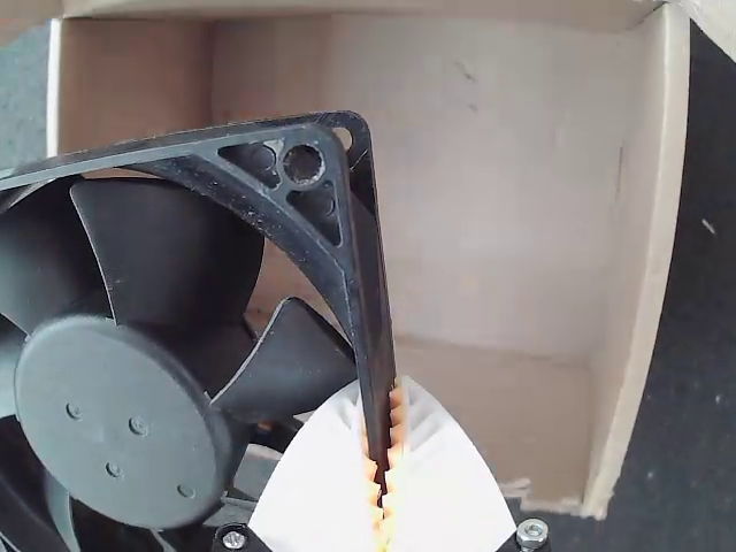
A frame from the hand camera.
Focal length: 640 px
How far from the camera would you say the spot at (667, 358) is (metres)?
Answer: 0.217
How far from the camera would you say the spot at (405, 435) is (metres)?
Answer: 0.126
How far from the camera would you say the spot at (70, 27) is (metres)?
Answer: 0.155
How far from the camera would you say the spot at (667, 194) is (metres)?
Answer: 0.129
How far from the camera would you say the spot at (459, 292) is (metres)?
Answer: 0.237
How far from the camera would you say the spot at (603, 523) is (metres)?
Answer: 0.246
